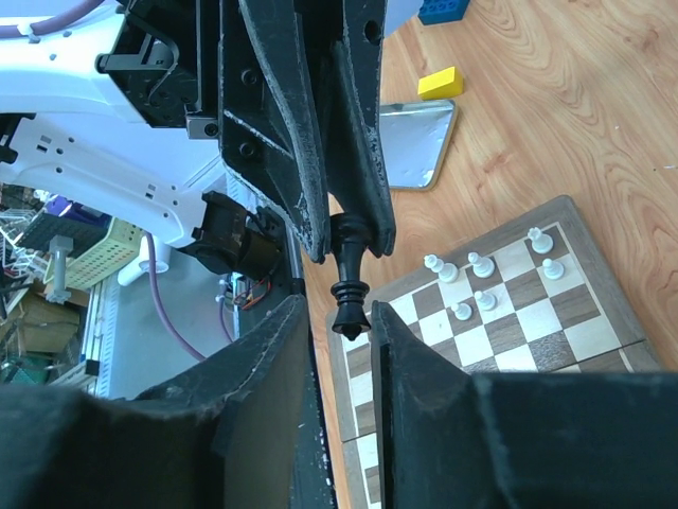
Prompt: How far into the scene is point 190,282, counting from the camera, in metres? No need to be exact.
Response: About 0.79 metres.

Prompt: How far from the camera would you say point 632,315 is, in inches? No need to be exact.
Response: About 13 inches.

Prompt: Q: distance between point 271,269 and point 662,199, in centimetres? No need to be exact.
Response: About 46 centimetres.

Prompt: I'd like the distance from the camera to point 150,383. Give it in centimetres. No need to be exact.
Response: About 75 centimetres.

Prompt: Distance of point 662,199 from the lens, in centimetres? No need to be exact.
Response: About 37 centimetres.

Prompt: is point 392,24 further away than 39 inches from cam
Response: No.

